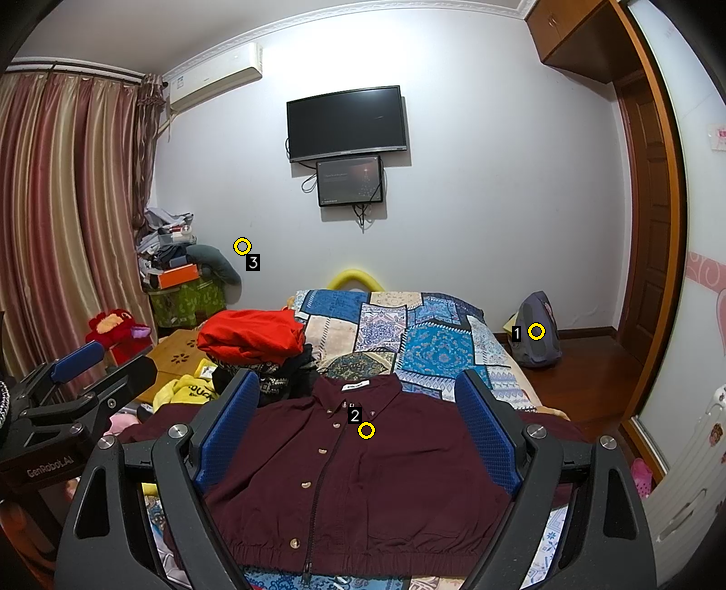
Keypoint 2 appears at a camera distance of 0.44 metres.
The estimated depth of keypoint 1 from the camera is 1.36 metres.
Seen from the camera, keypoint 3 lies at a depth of 1.78 metres.
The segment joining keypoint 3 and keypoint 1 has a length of 1.93 metres.
